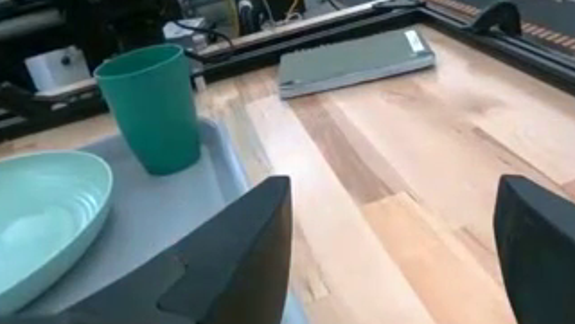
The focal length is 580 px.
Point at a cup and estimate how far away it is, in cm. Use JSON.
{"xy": [142, 78], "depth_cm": 48.9}
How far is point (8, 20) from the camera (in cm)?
102.3
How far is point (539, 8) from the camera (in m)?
3.460
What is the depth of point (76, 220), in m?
0.487
